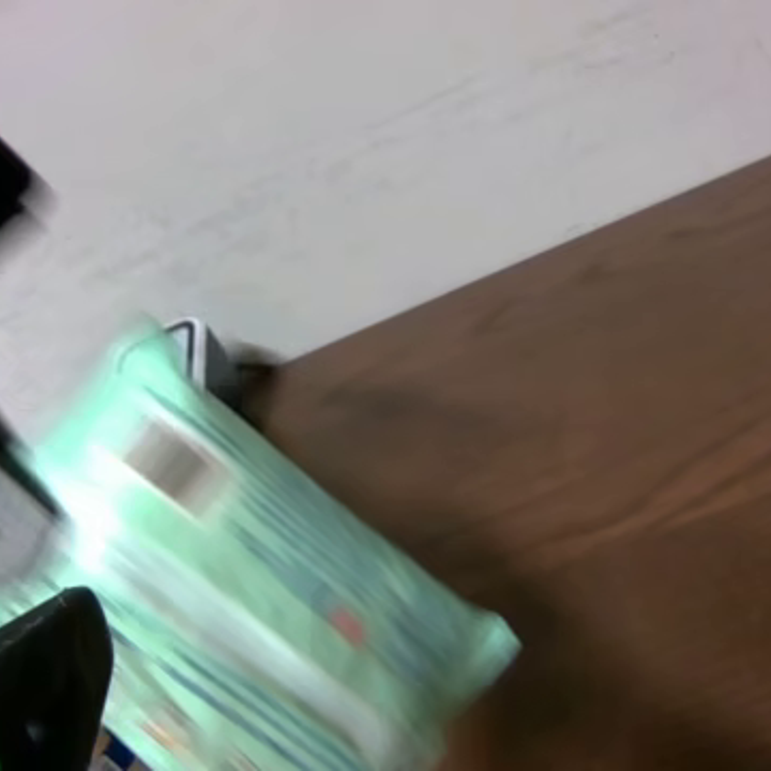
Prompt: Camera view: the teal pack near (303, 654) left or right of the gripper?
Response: left

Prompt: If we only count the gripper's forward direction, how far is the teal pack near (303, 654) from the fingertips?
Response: approx. 3.5 centimetres

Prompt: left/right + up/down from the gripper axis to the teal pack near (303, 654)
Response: left 2.9 centimetres; down 4.0 centimetres

